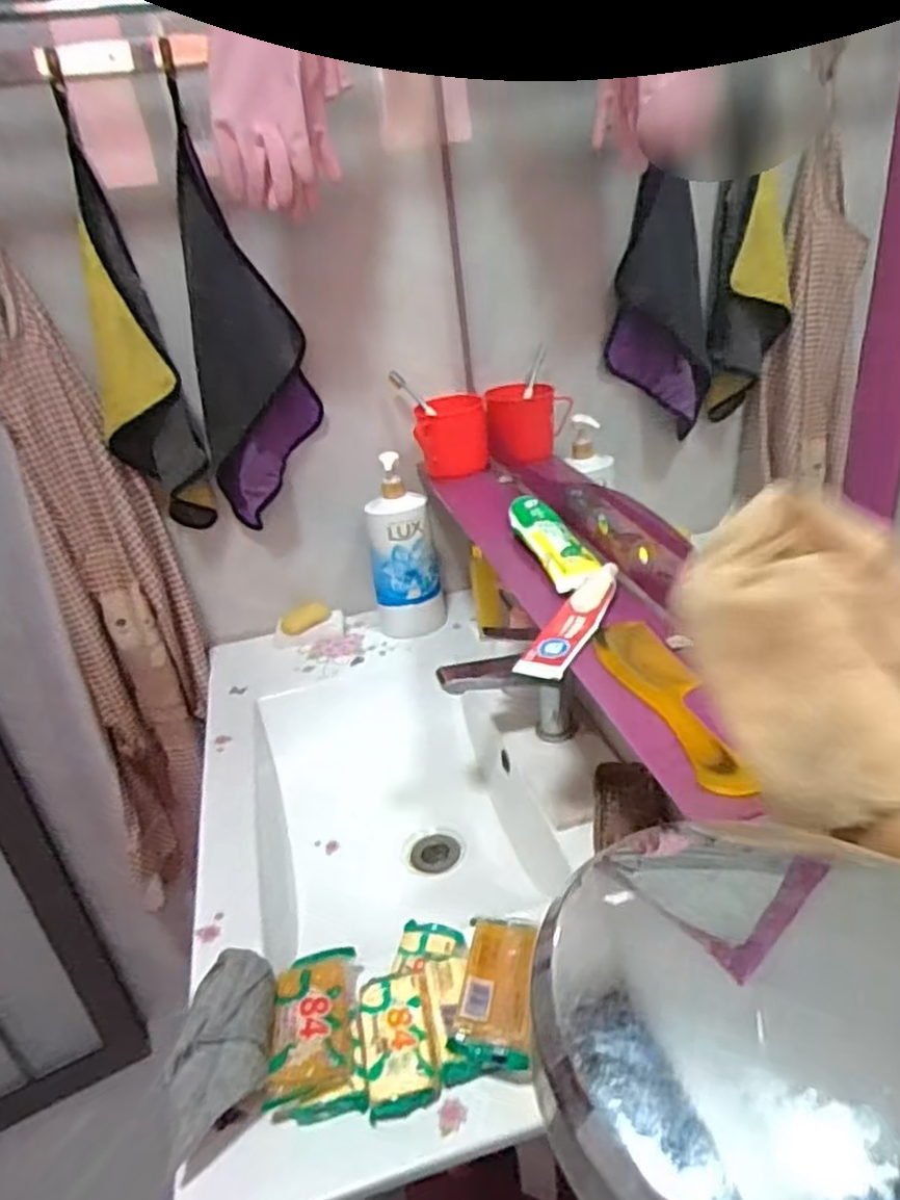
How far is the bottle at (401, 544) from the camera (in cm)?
109.8
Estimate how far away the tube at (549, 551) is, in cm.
76.4
